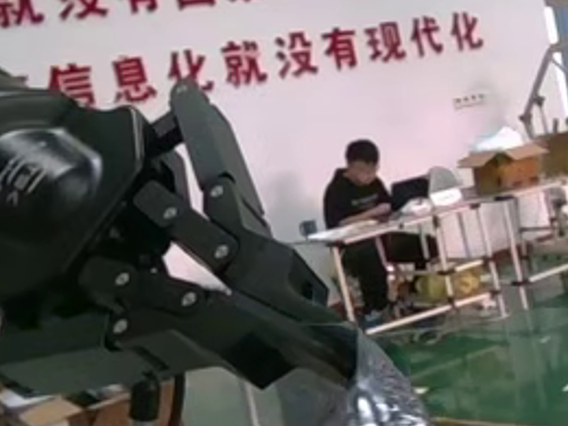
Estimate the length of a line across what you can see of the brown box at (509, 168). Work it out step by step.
True size ≈ 41.1 cm
Edge pixels: (475, 175), (546, 162)
Size in the image = √((546 - 475)² + (175 - 162)²) = 72 px
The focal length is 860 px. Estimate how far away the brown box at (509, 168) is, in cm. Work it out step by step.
Distance = focal length × true size / size in the image = 860 × 41.1 / 72 = 490.9 cm
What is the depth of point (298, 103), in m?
5.529
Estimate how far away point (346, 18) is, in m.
5.653
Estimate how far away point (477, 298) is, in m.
5.047
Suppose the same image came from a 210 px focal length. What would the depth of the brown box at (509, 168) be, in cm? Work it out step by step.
Distance = focal length × true size / size in the image = 210 × 41.1 / 72 = 119.9 cm
